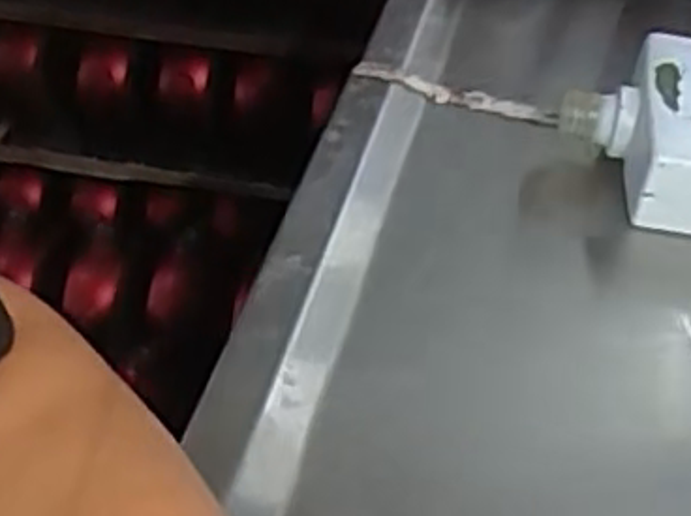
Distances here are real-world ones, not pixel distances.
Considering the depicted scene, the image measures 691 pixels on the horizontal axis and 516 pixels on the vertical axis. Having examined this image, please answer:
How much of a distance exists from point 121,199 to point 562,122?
771 millimetres

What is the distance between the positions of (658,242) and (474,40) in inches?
8.60

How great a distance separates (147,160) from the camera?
1226mm

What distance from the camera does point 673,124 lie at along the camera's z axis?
1.806 feet

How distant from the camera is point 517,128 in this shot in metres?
0.618

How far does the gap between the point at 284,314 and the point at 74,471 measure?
21.2 cm

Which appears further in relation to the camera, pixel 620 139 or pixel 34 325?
pixel 620 139

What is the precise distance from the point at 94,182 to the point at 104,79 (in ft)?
0.394

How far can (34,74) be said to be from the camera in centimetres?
119.4

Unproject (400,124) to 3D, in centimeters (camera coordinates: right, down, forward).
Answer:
(3.1, -7.3, 63.6)

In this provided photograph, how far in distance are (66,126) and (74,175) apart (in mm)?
58

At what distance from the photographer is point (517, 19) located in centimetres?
73.7

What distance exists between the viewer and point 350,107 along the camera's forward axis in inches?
23.67

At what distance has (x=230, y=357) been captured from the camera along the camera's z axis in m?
0.491

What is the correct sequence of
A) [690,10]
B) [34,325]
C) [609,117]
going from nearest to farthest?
[34,325] < [609,117] < [690,10]

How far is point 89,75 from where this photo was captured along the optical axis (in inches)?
46.98

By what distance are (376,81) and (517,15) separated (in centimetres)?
15.9

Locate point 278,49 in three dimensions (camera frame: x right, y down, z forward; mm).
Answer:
(-61, -193, 1071)

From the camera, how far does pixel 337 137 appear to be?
57.9 cm

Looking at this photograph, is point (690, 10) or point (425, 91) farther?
point (690, 10)

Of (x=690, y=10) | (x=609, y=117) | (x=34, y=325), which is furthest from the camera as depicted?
(x=690, y=10)

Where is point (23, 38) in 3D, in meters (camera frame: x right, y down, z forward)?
(-0.323, -0.221, 1.170)

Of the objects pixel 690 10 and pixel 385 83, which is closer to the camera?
pixel 385 83
